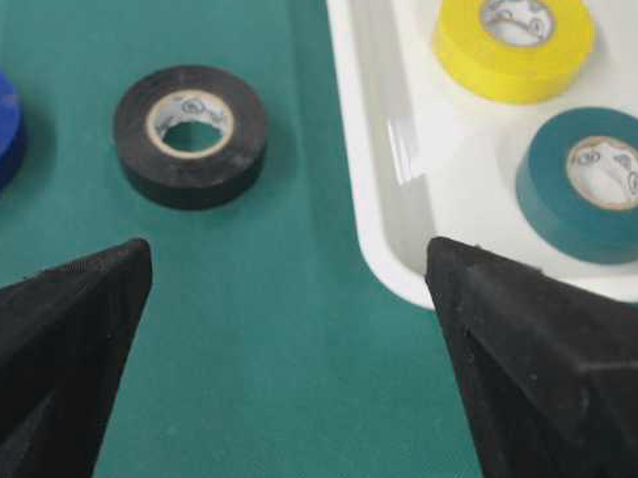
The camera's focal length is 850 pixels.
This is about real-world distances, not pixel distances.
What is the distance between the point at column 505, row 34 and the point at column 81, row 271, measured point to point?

~13.1 inches

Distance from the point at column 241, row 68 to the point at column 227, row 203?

~3.0 inches

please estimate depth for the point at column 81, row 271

~5.1 inches

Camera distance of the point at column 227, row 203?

~14.3 inches

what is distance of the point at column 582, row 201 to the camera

~14.0 inches

